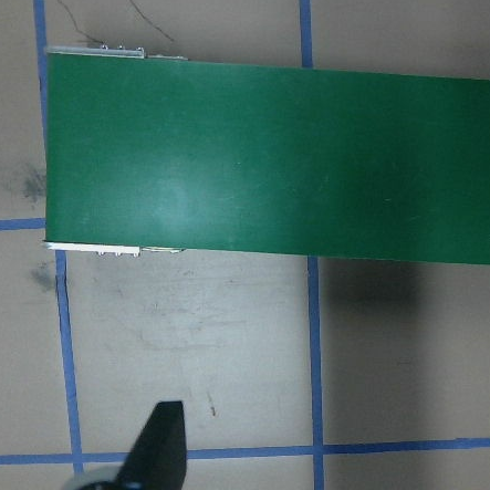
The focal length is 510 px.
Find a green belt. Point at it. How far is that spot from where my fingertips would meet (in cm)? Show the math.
Where the fingertips would meet: pixel (336, 410), depth ≈ 16.0 cm
Green belt: pixel (175, 153), depth ≈ 41.3 cm
Forward = object depth − fingertip depth = 41.3 − 16.0 = 25.3 cm
Right of the fingertips ≈ -11.2 cm
Down from the fingertips ≈ -11.5 cm
Total distance = √(forward² + right² + down²) = √(25.3² + (-11.2)² + (-11.5)²) = 30.0 cm
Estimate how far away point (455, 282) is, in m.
0.499
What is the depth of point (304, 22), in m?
0.473
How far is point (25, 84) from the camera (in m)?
0.478
